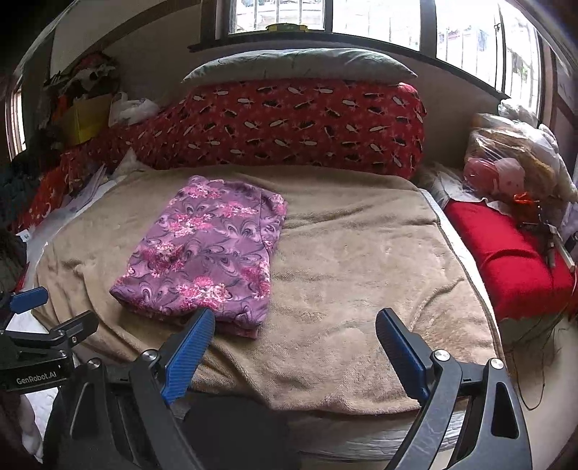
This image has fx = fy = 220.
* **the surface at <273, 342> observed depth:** 238 millimeters
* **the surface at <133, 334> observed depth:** 223 millimeters
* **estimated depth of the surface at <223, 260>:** 262 millimeters
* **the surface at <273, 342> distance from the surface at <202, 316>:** 156 millimeters
